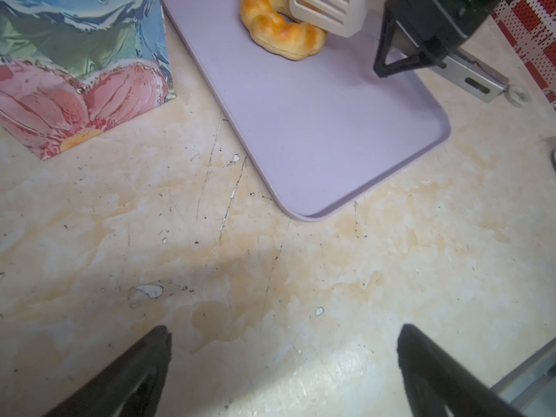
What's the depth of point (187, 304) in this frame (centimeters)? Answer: around 16.6 centimeters
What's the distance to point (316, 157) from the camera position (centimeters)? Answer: around 23.4 centimeters
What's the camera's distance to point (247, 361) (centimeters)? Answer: around 16.5 centimeters
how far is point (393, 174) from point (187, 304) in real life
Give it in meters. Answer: around 0.223 meters
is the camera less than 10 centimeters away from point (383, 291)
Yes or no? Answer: no
